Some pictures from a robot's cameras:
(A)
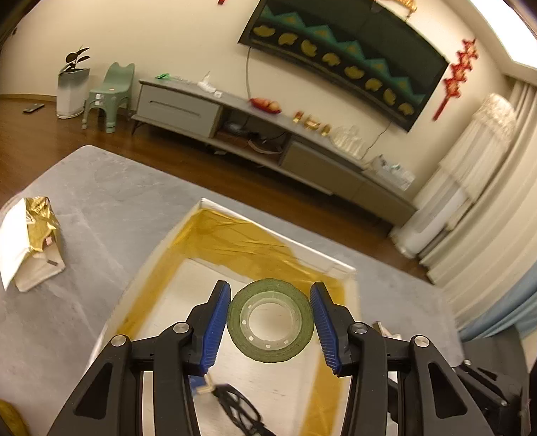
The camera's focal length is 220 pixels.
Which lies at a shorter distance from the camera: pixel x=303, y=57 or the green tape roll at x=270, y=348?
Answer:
the green tape roll at x=270, y=348
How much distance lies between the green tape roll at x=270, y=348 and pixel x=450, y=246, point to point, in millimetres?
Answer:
~2154 mm
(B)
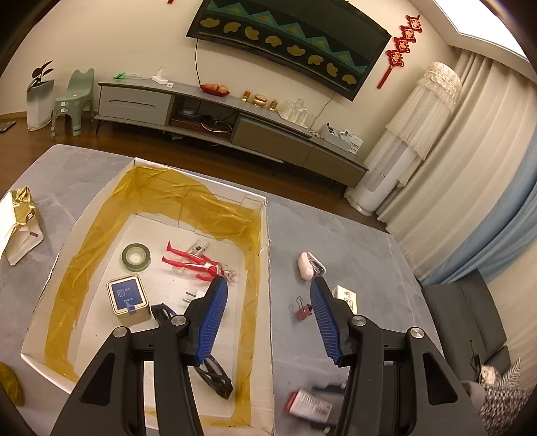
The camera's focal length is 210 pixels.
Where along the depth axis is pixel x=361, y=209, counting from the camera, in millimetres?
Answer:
~1886 mm
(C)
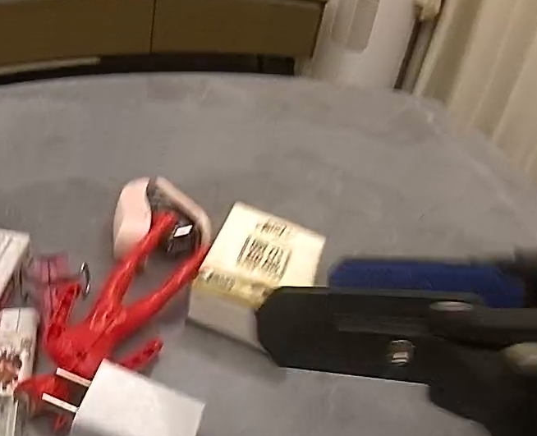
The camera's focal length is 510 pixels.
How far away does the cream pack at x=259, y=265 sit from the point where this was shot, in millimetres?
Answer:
~240 mm
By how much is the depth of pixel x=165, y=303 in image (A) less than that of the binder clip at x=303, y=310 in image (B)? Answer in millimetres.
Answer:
80 mm
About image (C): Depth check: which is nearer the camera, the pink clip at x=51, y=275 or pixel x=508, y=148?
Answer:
the pink clip at x=51, y=275
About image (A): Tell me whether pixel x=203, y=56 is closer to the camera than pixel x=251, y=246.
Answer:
nope
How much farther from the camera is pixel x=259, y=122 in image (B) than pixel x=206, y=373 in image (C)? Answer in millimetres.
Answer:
1075 mm
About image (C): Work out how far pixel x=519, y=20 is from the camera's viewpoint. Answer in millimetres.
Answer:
~1536 mm
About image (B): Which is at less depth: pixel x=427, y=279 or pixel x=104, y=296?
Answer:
pixel x=104, y=296
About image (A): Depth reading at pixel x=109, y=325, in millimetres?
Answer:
~114 mm
